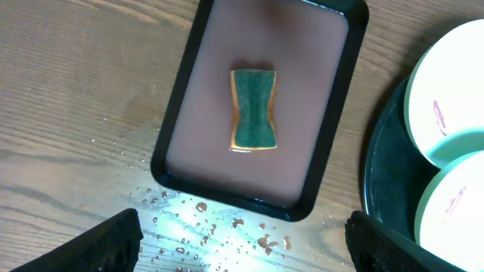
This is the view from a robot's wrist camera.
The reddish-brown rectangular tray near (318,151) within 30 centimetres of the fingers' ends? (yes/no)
Yes
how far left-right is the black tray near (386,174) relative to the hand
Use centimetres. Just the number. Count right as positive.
19
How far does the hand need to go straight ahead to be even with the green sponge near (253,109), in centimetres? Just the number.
19
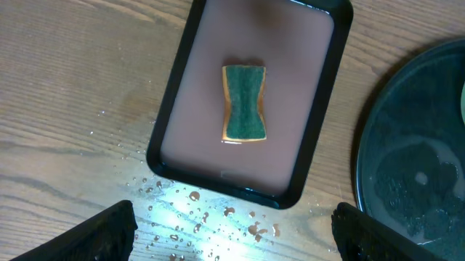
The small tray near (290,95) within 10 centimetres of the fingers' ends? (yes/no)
No
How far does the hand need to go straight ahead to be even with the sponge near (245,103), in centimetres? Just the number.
20
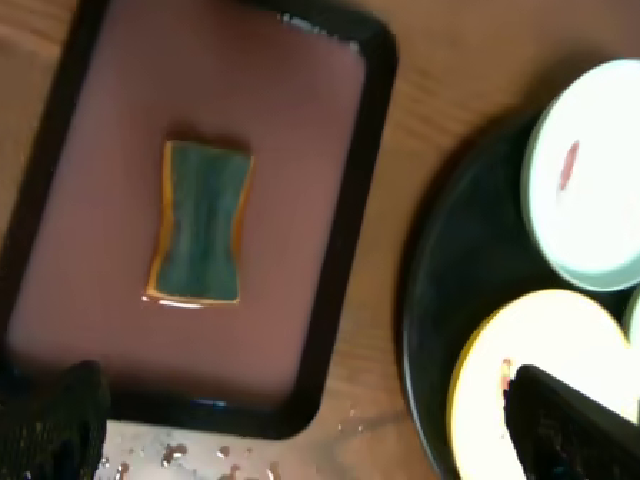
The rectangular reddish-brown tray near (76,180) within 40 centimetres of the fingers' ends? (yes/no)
Yes
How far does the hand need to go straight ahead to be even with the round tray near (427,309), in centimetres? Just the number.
21
